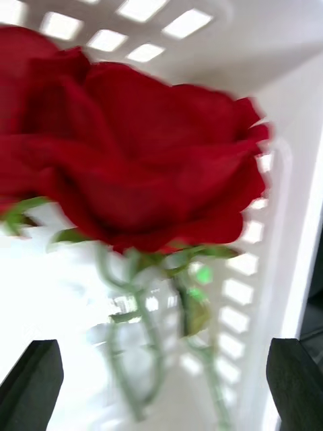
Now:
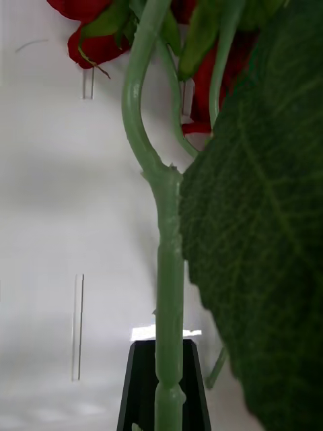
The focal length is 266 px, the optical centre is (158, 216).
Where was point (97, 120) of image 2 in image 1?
[35, 247]
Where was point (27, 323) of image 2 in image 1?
out of view
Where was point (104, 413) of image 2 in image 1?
out of view
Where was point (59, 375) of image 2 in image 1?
out of view
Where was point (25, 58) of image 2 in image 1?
out of view
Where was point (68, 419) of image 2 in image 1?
out of view
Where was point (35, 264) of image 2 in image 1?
out of view
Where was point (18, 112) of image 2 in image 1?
out of view
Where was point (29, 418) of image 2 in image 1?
out of view
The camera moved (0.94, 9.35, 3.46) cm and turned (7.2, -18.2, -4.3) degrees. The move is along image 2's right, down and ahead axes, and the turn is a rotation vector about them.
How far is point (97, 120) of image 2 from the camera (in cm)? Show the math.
Same point in image 1: (35, 247)
Lens distortion: small
Without the rotation = (35, 247) rotated by (-7.2, 18.2, 4.3) degrees = (123, 272)
Shift in y = 272 − 120 = 152 px
Pixels from centre = 272 − 216 = 56 px
Depth = (focal length × move down − pixels from centre × move ahead) / shift = (266 × 9.35 − 56 × 3.46) / 152 = (2487.1 − 193.76) / 152 = 2293.34 / 152 = 15.1 cm
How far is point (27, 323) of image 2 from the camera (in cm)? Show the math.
Same point in image 1: out of view, so can't triangulate
Depth ≈ 15.7 cm
